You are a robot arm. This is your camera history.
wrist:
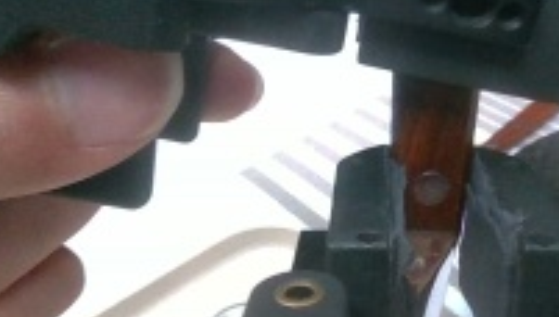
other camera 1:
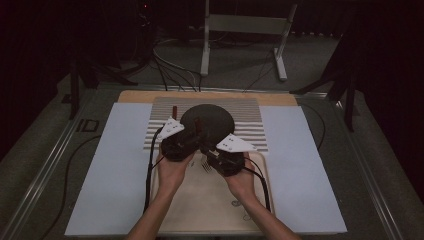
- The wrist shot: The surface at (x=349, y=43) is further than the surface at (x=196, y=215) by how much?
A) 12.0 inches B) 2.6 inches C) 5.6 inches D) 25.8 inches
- C)
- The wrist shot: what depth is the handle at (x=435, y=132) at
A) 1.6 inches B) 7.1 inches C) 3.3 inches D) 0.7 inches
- C)
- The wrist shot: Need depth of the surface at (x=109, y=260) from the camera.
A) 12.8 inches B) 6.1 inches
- A)
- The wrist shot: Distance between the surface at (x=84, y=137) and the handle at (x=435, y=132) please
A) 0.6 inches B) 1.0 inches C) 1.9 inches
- C)
